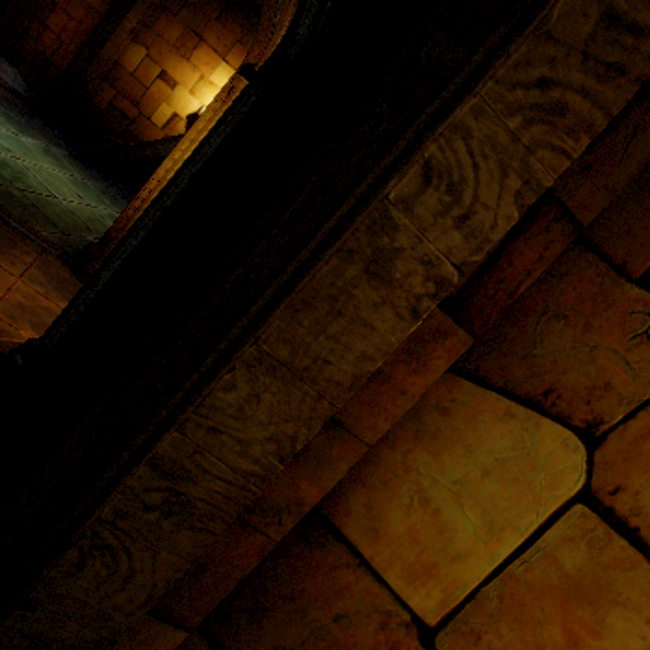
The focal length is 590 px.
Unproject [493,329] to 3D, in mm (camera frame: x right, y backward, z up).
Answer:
(515, -1902, -9)

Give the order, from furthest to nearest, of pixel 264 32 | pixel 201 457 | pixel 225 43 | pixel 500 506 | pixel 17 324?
pixel 225 43 > pixel 264 32 > pixel 17 324 > pixel 500 506 > pixel 201 457

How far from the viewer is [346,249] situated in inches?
64.4

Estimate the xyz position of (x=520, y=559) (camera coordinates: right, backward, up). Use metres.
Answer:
(0.58, -1.90, -0.71)

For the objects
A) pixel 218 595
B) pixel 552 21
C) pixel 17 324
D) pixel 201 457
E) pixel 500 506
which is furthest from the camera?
pixel 17 324

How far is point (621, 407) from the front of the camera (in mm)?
1842

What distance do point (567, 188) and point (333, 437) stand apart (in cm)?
103

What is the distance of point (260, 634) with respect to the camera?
6.80ft

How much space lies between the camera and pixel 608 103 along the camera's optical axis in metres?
1.64

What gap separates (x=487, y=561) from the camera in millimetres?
1923

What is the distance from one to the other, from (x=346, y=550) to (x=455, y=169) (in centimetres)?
126

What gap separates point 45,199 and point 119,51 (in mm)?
7299

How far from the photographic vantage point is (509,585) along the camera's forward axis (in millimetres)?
1911

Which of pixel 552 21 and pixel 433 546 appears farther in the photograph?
pixel 433 546

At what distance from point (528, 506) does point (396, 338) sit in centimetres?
66

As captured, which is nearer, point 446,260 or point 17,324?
point 446,260

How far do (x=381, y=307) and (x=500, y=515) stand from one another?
0.76m

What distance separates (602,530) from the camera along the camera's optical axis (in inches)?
73.1

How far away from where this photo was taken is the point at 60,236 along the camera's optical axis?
8914 mm

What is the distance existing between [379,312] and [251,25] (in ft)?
53.1

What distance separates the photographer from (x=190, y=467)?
179 cm

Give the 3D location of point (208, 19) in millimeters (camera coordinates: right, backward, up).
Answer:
(-3146, -15337, 8238)

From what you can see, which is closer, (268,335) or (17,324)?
(268,335)
